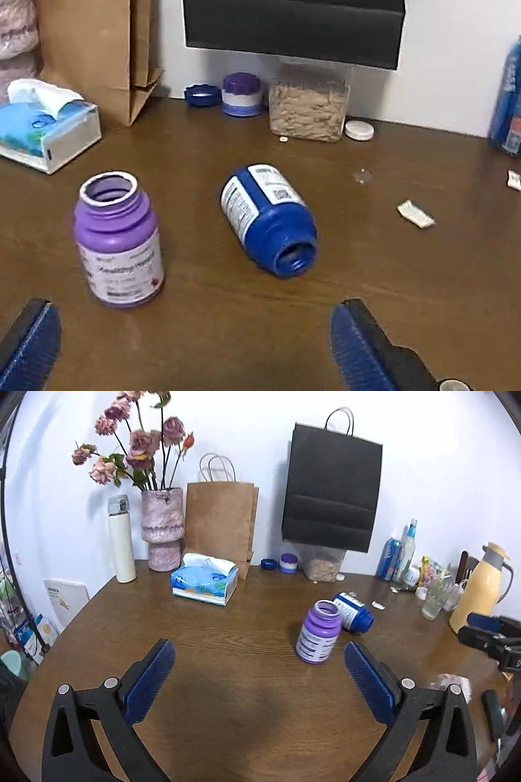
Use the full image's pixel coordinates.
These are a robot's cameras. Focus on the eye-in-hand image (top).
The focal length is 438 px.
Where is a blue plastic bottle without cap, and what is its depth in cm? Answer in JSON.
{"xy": [268, 219], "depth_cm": 34.4}
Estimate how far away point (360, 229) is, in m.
0.40
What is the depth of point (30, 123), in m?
0.50
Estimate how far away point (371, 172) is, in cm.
48.0
